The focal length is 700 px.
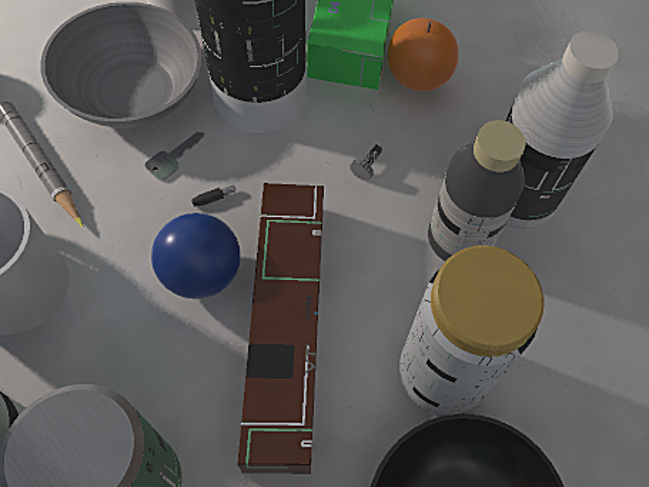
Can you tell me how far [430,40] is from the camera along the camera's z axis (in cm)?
55.5

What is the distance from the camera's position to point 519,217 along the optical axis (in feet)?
1.729

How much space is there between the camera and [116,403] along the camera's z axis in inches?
14.06

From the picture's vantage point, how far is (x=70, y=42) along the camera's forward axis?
57.7 centimetres

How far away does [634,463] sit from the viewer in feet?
1.520

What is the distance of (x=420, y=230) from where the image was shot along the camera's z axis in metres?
0.540

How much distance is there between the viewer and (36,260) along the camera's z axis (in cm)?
45.9

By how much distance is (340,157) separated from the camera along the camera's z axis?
22.38 inches

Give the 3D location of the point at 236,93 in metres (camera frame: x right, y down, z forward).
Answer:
(-0.065, -0.113, 0.536)

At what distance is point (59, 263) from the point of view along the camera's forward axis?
0.499 m
